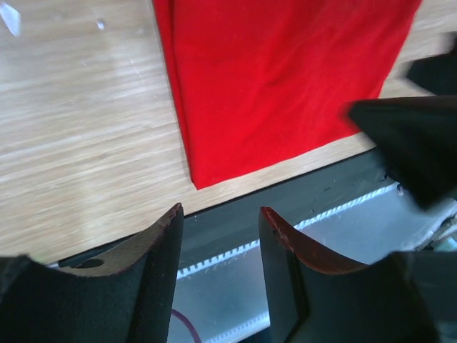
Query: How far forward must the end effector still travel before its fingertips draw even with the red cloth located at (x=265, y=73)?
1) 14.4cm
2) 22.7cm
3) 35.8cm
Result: 1
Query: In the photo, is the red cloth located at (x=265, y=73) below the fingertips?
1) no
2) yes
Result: 1
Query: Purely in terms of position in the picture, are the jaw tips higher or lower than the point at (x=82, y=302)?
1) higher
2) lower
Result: 1
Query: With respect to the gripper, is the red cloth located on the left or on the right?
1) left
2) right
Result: 2
